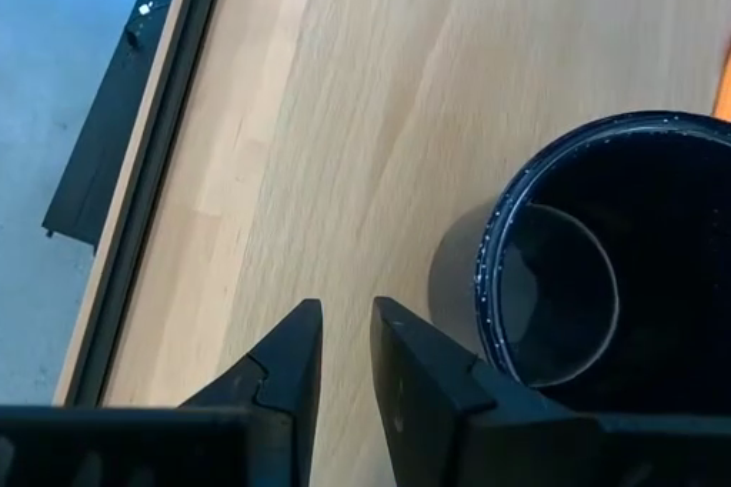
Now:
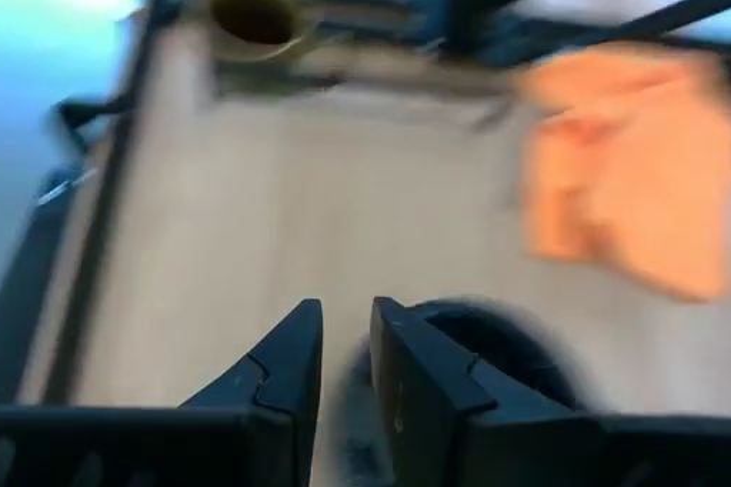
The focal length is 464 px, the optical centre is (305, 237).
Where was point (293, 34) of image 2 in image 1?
out of view
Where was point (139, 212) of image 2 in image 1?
[235, 19]
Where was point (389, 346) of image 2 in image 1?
on the gripper
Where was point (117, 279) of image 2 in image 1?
[206, 93]
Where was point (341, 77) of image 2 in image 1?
out of view
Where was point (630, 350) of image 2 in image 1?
out of view
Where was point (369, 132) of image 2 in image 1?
out of view
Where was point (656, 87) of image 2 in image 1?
out of view
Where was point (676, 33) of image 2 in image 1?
out of view
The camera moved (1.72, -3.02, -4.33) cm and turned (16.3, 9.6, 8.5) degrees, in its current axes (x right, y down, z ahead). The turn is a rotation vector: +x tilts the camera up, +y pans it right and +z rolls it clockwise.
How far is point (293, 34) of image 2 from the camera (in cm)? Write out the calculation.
In image 1: out of view, so can't triangulate
Depth by eye ≈ 43.6 cm
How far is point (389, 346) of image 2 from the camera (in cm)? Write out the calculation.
In image 1: it moves with the camera, so can't triangulate
Depth by eye ≈ 8.7 cm
